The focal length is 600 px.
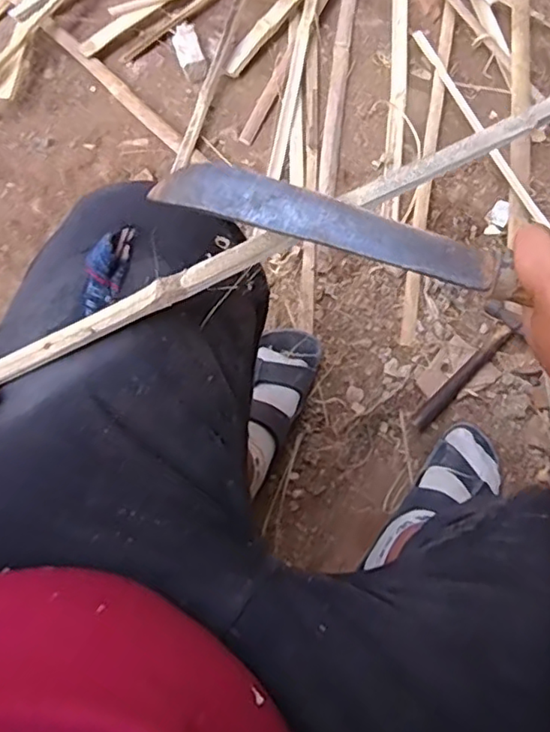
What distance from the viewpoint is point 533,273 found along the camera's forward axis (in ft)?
1.03

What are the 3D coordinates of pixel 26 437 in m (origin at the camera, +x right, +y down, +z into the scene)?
(-0.157, 0.042, 0.437)

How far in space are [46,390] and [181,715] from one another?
215 millimetres

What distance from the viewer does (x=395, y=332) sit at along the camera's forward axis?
0.85 m

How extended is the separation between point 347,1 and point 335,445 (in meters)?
0.78

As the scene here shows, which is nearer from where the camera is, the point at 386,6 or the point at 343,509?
the point at 343,509

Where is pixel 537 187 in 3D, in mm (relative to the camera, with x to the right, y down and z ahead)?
(434, -293, 896)

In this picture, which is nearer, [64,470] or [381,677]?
[381,677]

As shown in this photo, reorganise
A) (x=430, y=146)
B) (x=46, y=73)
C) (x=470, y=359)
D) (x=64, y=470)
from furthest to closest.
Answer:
(x=46, y=73) → (x=430, y=146) → (x=470, y=359) → (x=64, y=470)

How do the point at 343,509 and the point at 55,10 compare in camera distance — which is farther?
the point at 55,10

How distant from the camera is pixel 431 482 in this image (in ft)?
2.49

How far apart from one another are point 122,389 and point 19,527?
3.99 inches

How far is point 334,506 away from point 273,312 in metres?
0.28

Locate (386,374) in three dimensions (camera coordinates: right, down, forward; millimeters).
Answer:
(158, 9, 823)

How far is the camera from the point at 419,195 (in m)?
0.88

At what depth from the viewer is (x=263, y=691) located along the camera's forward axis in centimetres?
38.5

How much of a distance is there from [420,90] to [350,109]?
0.13 meters

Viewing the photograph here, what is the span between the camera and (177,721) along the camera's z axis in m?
0.33

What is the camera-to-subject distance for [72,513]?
17.15 inches

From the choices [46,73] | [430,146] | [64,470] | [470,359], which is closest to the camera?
[64,470]

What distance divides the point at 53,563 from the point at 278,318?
19.49 inches

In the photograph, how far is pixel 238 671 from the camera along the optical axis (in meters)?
0.39

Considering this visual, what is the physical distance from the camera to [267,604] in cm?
42.9
